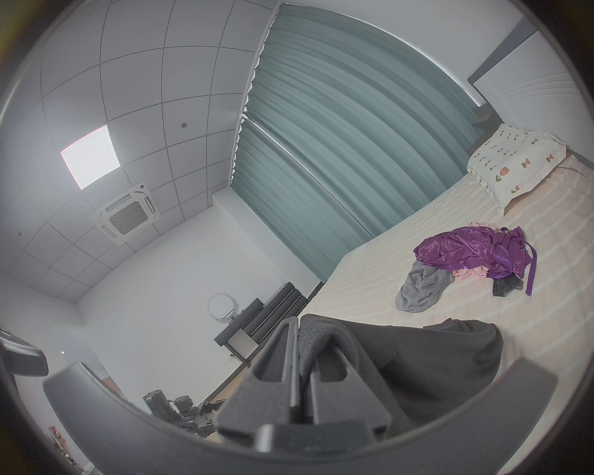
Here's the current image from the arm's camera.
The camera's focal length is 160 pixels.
Measured from the camera, the spot at (x=404, y=188) is 1.35 m away.
Going straight from the spot at (x=404, y=188) to the spot at (x=177, y=114) covers 2.61 m.
From the camera's viewpoint, the closer of the spot at (x=177, y=114) and the spot at (x=194, y=274) is the spot at (x=177, y=114).
The camera depth at the spot at (x=209, y=147) is 2.10 m.
Ranking the spot at (x=404, y=192) and the spot at (x=246, y=310) by depth, the farther comes out as the spot at (x=246, y=310).
Between the spot at (x=246, y=310) and the spot at (x=404, y=192), the distance is 2.75 m.
